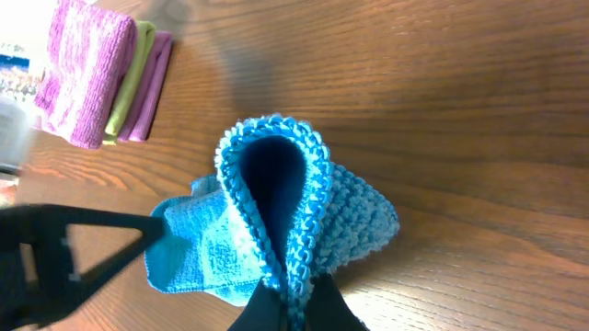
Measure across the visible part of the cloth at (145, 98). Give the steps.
Actual size: about 14.1 cm
Endpoints: (131, 138), (170, 34)
Size in pixels = sqrt((170 - 131)^2 + (138 - 34)^2) = 111 px
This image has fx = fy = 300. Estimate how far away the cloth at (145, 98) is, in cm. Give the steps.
Distance = focal length * actual size / size in pixels = 300 * 14.1 / 111 = 38.1 cm
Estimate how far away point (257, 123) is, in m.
0.081
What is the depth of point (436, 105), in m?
0.184
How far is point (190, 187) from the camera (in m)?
0.313
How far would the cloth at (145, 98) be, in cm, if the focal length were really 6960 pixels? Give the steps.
Distance = focal length * actual size / size in pixels = 6960 * 14.1 / 111 = 884.1 cm
